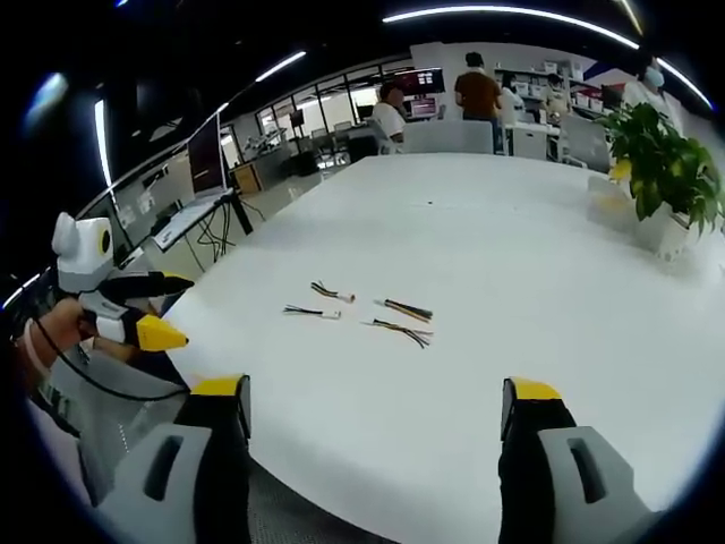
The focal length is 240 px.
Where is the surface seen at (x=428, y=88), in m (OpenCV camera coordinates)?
(0.824, -2.658, 2.584)

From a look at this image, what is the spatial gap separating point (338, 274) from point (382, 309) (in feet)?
0.386

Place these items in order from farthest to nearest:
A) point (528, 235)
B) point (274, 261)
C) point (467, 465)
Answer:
point (274, 261) → point (528, 235) → point (467, 465)

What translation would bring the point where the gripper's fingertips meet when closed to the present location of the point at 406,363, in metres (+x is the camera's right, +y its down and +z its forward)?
(0.027, 0.043, 0.122)

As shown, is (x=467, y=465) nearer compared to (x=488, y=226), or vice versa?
(x=467, y=465)

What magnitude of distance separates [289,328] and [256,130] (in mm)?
7127

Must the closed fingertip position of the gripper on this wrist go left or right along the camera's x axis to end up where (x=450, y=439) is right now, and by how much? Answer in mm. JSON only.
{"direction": "right", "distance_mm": 61}

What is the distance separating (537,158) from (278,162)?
501.0cm

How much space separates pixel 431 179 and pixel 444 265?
1.442 ft

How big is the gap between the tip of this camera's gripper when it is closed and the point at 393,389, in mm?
120

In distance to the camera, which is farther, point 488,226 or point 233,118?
point 233,118

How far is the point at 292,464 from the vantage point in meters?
0.174

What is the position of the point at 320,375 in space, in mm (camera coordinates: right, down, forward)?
(-60, 118, 257)

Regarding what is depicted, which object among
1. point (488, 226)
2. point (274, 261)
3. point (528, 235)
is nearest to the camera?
point (528, 235)

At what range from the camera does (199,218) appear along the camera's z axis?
0.509m

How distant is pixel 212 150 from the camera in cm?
51.6

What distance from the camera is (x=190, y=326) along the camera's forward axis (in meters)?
0.374

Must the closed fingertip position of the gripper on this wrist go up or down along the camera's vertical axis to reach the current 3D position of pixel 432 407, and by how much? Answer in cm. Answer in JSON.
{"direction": "down", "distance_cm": 7.5}

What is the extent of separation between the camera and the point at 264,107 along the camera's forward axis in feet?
16.355

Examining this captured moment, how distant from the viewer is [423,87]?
2.599 metres

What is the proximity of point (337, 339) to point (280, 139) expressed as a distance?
19.840ft

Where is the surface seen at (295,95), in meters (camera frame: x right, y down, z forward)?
(-2.010, -4.723, 4.764)

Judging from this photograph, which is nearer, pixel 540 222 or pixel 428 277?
pixel 428 277

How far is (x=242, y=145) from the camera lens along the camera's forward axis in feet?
16.741

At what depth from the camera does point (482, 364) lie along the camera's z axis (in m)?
0.225

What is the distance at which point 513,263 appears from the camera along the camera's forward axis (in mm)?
331

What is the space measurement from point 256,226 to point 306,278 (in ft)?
10.074
